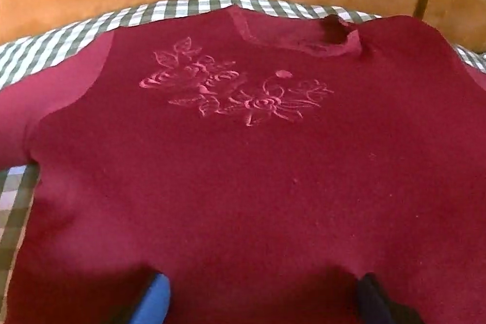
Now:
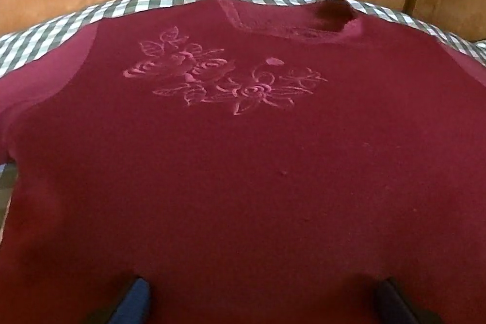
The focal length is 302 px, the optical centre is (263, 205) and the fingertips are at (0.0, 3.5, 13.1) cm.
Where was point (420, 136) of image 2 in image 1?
[423, 150]
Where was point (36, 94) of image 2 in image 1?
[55, 100]
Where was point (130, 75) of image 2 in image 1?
[146, 86]
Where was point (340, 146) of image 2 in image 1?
[348, 160]
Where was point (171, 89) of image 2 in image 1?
[187, 100]
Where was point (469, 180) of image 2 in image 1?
[470, 189]
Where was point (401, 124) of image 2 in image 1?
[406, 139]
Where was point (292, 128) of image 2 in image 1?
[302, 139]
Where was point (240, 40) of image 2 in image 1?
[251, 53]
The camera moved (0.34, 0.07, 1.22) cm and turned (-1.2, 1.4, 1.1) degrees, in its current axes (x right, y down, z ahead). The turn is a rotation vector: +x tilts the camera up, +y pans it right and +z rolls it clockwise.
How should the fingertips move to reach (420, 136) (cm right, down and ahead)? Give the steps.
Same point in image 1: (423, 150)
Lens distortion: too large to triangulate
Depth by eye: about 16.7 cm
Right of the camera: about 9.8 cm
Down from the camera: about -4.4 cm
Offset = (right, down, depth) - fingertips = (9.8, -4.4, 16.7) - (0.0, 3.5, 13.1) = (9.8, -7.9, 3.6) cm
Between the fingers? no
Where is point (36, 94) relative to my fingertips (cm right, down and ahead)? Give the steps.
Same point in image 1: (55, 100)
Lens distortion: too large to triangulate
Depth by eye: about 16.1 cm
Right of the camera: about -16.6 cm
Down from the camera: about -8.1 cm
Offset = (right, down, depth) - fingertips = (-16.6, -8.1, 16.1) - (0.0, 3.5, 13.1) = (-16.6, -11.6, 3.0) cm
Between the fingers? no
